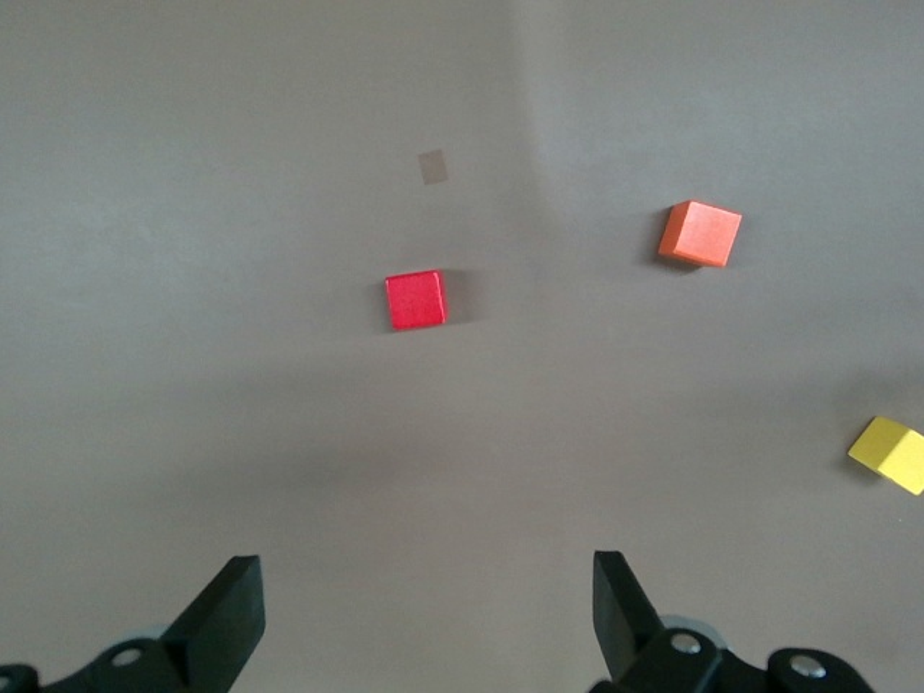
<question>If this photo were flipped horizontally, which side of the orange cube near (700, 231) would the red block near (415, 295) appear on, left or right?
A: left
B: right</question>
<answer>B</answer>
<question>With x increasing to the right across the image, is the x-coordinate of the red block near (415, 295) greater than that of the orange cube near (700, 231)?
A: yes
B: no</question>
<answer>B</answer>
